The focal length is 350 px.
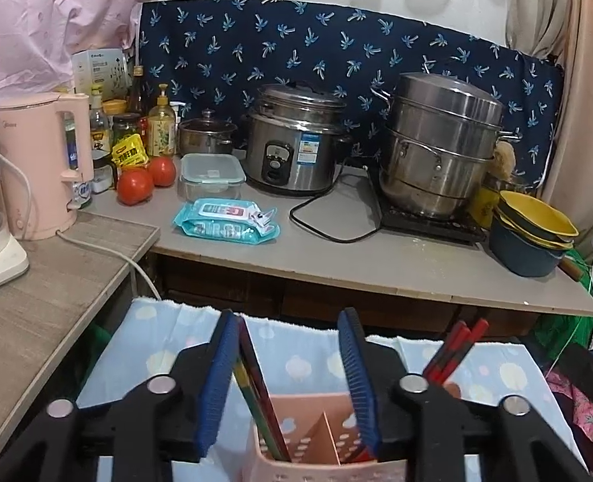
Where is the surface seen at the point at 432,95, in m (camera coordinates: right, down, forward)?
(0.294, -0.310, 0.669)

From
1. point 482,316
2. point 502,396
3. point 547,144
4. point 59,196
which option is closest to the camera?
point 502,396

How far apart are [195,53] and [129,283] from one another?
0.808 meters

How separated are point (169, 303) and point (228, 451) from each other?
25.4 centimetres

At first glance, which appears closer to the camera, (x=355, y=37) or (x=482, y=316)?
(x=482, y=316)

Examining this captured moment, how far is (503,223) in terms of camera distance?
2.351ft

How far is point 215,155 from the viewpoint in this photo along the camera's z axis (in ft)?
2.891

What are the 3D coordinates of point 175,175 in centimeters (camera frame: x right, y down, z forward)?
(-30.0, -16.0, 82.3)

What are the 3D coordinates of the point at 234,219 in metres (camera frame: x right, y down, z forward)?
(-0.116, -0.040, 0.653)

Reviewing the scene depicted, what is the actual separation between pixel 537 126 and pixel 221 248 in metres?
1.020

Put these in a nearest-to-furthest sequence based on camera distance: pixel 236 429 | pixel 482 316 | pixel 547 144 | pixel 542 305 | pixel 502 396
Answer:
pixel 236 429 → pixel 502 396 → pixel 542 305 → pixel 482 316 → pixel 547 144

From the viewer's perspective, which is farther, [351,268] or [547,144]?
[547,144]

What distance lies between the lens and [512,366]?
0.488 metres

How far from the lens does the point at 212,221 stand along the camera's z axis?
643 millimetres

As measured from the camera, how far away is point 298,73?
983mm

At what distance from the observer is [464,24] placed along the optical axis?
0.939 metres

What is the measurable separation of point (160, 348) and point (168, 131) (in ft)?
2.300

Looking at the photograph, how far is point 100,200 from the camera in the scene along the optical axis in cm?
71.1

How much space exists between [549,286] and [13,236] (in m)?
1.149

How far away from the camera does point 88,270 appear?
0.466 meters

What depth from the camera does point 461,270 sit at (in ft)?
2.285

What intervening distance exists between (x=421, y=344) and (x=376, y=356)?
481 millimetres

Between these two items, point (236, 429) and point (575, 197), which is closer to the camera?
point (236, 429)
